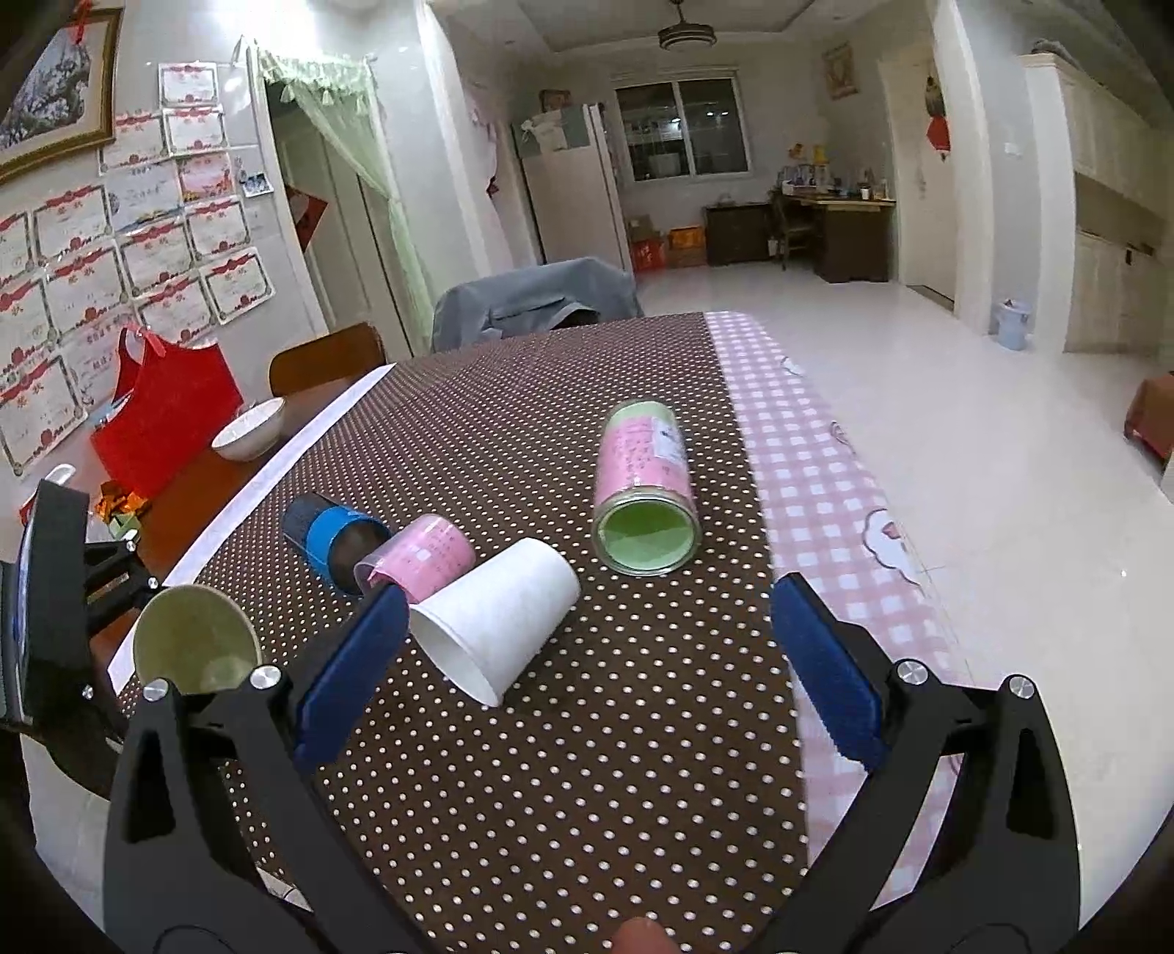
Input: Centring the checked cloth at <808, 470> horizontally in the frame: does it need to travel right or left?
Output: left
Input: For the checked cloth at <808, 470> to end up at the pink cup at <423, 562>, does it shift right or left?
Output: left
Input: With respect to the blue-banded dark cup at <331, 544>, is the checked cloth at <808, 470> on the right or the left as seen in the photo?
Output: right
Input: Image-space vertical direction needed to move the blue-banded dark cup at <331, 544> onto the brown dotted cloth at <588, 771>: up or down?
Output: down
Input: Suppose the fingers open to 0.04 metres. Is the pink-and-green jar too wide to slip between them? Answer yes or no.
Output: yes
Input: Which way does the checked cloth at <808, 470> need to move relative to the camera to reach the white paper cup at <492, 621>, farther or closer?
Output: closer
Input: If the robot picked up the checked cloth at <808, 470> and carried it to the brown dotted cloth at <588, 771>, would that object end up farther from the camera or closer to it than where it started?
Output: closer
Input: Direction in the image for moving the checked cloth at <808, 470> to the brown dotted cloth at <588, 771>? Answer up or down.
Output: down
